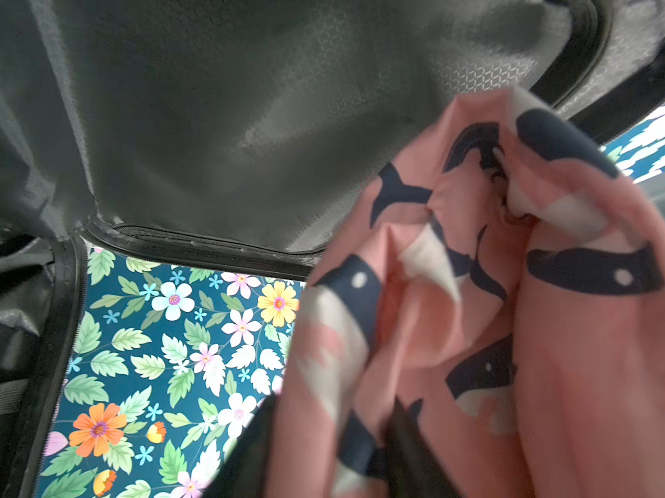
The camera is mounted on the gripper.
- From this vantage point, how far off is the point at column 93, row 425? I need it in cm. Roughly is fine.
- Approx. 54 cm.
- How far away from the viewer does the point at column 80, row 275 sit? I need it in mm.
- Approx. 281 mm.
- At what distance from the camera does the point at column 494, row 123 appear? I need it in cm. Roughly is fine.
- Approx. 10 cm.
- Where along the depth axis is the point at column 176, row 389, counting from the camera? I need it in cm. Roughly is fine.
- Approx. 61 cm.
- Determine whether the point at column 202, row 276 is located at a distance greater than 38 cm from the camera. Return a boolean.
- True
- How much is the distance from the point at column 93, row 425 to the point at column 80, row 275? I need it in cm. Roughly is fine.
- Approx. 44 cm.
